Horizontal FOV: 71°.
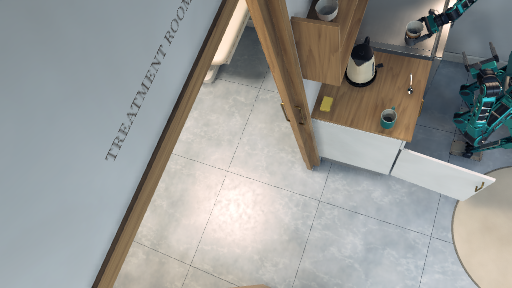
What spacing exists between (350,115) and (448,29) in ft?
2.519

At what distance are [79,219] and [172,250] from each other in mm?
2443

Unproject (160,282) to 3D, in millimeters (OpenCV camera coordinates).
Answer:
(-752, 1090, 2827)

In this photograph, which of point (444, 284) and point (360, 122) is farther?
point (444, 284)

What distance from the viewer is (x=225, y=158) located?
305.8 centimetres

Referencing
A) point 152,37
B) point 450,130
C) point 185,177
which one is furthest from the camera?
point 185,177

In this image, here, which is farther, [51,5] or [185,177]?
[185,177]

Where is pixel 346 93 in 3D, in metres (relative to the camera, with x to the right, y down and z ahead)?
(0.526, -0.293, 2.087)

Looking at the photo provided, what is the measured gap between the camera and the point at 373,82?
2.071 m

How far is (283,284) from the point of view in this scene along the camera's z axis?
2616 mm

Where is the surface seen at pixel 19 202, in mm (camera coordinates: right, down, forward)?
(-318, 79, 482)

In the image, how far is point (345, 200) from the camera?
8.909ft

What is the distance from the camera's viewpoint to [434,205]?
2563mm

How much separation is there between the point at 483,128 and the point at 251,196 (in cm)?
172.6

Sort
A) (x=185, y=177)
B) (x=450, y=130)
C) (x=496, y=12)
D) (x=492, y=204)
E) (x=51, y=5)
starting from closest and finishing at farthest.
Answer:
(x=51, y=5) → (x=496, y=12) → (x=492, y=204) → (x=450, y=130) → (x=185, y=177)

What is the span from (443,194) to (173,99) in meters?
2.413

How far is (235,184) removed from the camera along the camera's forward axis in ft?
9.707

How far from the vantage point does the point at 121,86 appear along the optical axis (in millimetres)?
602

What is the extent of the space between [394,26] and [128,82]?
6.445ft

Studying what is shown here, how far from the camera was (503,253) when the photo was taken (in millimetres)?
2366

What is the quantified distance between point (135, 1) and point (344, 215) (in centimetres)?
239.3

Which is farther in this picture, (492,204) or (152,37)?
(492,204)

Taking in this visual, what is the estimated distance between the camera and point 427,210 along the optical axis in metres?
2.563
